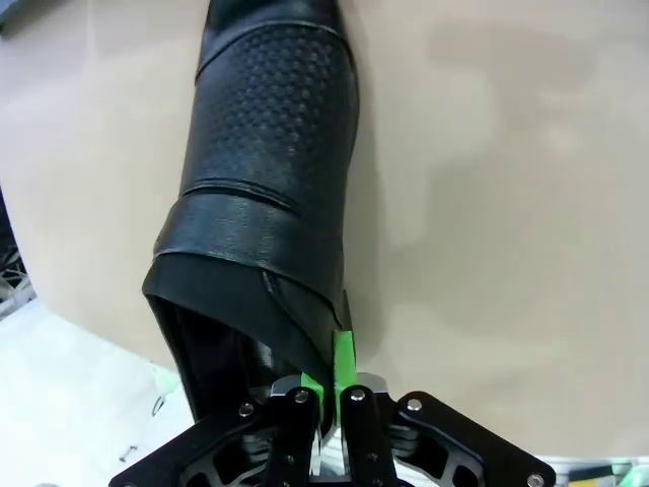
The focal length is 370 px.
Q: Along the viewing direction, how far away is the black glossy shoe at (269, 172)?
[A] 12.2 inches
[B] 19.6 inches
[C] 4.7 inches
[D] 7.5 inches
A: C
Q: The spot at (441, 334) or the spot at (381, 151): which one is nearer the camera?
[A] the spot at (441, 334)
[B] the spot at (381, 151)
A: B
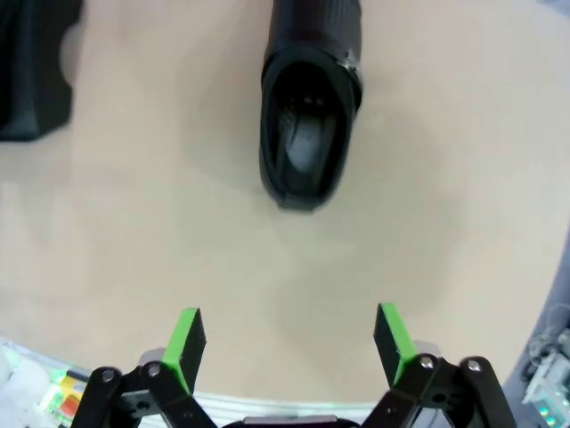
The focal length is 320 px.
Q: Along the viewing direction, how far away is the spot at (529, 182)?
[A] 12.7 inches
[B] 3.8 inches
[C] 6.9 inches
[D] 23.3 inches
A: A
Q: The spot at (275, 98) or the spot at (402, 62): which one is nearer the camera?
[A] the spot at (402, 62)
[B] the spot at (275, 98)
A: B
